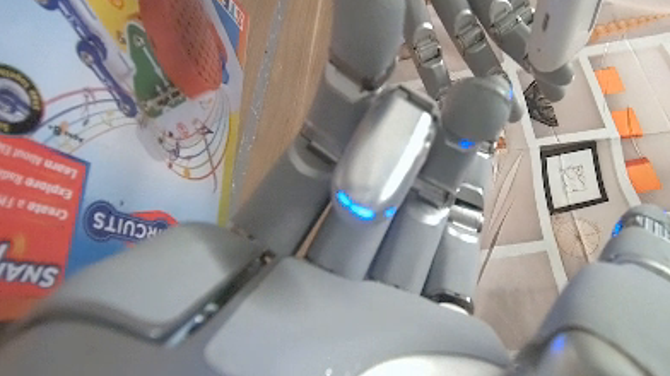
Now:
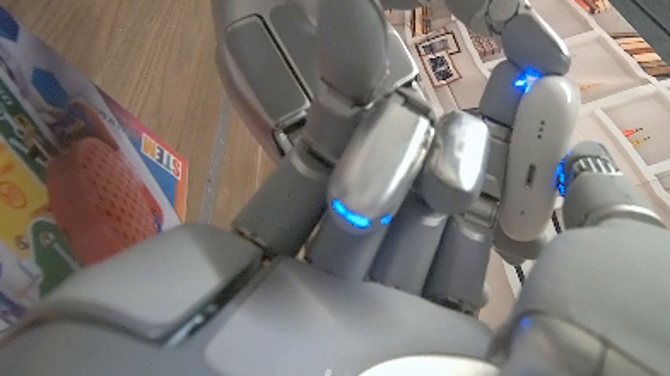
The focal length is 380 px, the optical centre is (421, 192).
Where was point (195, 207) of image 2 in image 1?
[254, 68]
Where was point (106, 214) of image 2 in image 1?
[182, 38]
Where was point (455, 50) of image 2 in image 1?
out of view
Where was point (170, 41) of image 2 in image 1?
out of view
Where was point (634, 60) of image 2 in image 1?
out of view
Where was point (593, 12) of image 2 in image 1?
out of view
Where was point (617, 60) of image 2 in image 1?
out of view
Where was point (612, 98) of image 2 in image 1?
out of view
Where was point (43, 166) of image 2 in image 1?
out of view
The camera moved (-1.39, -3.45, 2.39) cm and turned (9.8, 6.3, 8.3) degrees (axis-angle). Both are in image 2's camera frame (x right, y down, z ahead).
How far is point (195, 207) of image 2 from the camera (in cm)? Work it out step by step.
Match in image 1: (254, 68)
Lens distortion: small, but non-square pixels can throw off triangulation
Estimated depth ≈ 39.0 cm
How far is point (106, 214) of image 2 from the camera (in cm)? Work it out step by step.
Match in image 1: (182, 38)
Lens distortion: small, but non-square pixels can throw off triangulation
Estimated depth ≈ 19.5 cm
